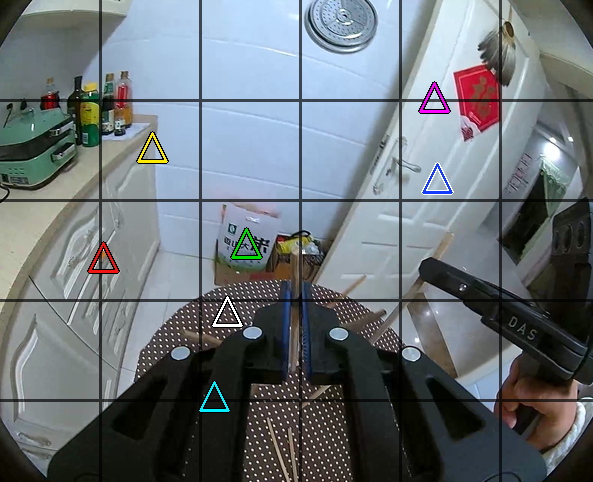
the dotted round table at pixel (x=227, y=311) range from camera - 414 millimeters.
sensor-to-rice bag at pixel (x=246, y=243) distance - 1047 millimeters.
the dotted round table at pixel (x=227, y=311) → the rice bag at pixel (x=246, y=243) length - 652 millimeters.
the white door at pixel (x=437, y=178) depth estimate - 864 millimeters.
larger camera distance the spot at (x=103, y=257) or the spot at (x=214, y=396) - The spot at (x=103, y=257).
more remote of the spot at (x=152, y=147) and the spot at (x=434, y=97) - The spot at (x=152, y=147).
